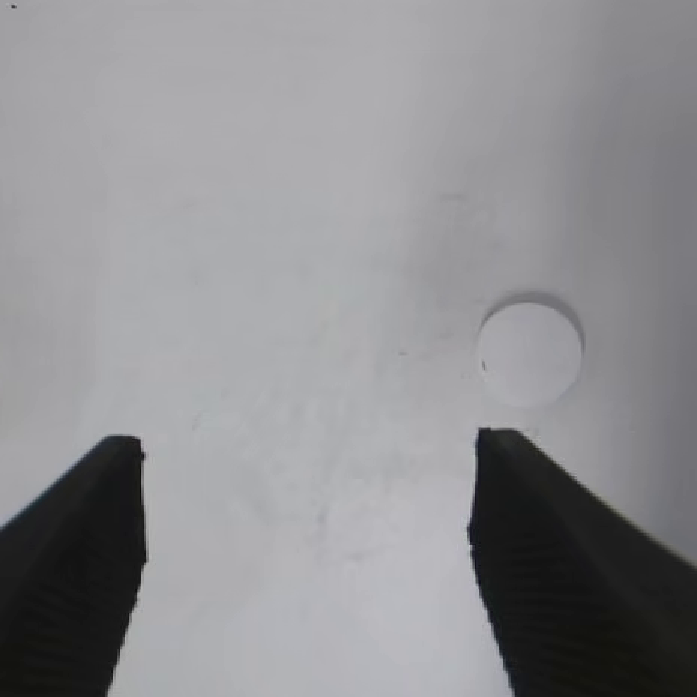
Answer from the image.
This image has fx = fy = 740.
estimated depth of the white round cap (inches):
11.0
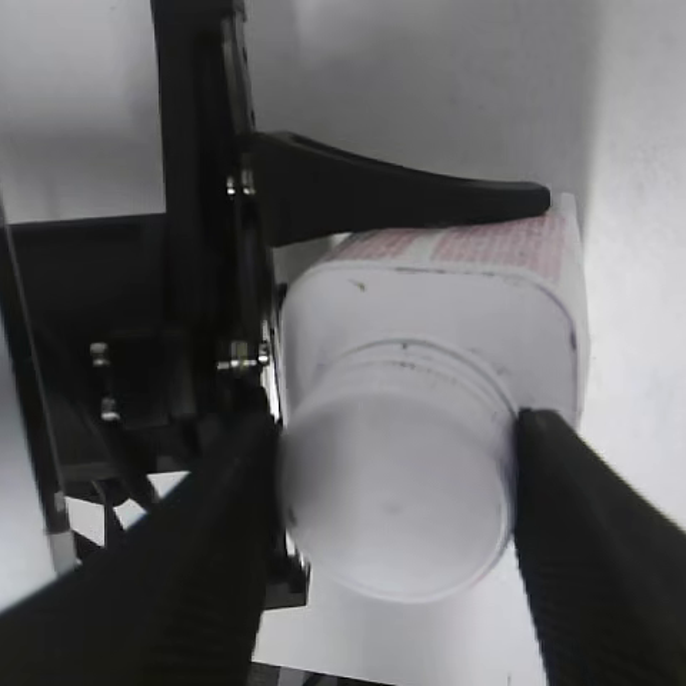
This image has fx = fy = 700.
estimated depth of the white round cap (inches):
4.2
